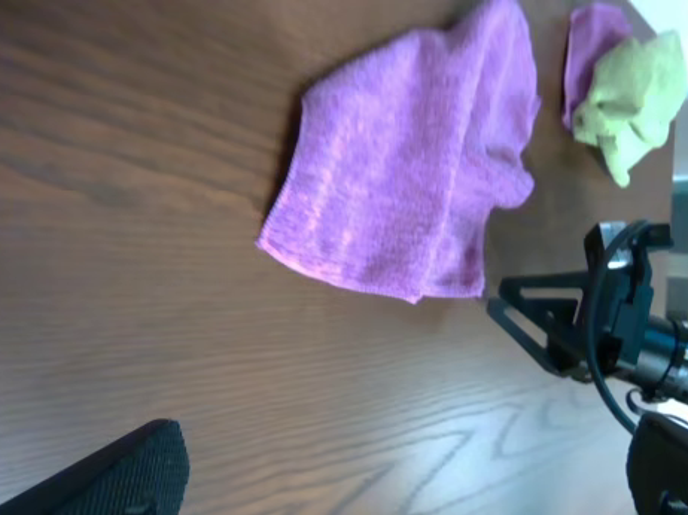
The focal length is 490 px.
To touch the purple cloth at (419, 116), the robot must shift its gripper 1.4 centimeters to the right, 1.8 centimeters up and 28.9 centimeters forward.
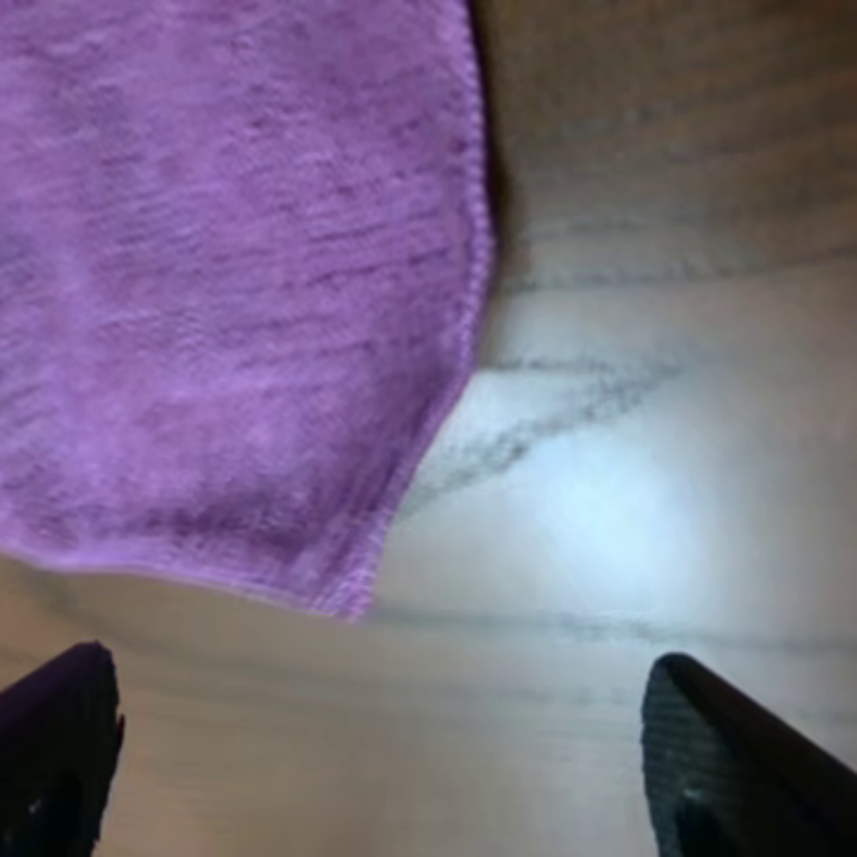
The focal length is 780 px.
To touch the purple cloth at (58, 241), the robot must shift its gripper 6.9 centimeters to the left, 3.8 centimeters up and 9.5 centimeters forward.
